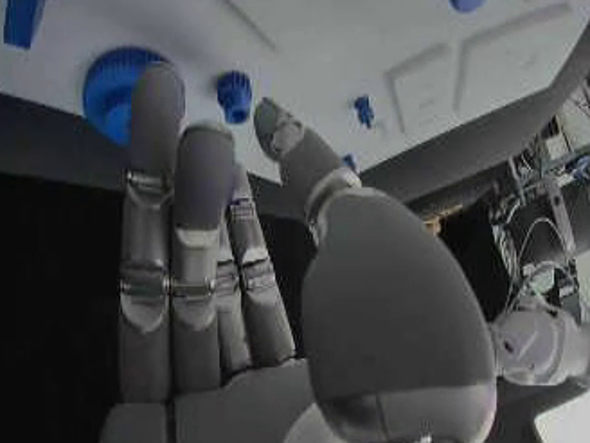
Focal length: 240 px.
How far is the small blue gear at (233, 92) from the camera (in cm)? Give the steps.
Real size ~ 2.6 cm
Edge pixels: (229, 72), (241, 122)
Apparent size = sqrt((241 - 229)**2 + (122 - 72)**2) = 51 px
Distance from the camera = focal length * real size / apparent size = 240 * 2.6 / 51 = 12.2 cm
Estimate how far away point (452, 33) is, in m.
0.129
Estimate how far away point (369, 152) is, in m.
0.287
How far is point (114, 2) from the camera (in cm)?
7.1
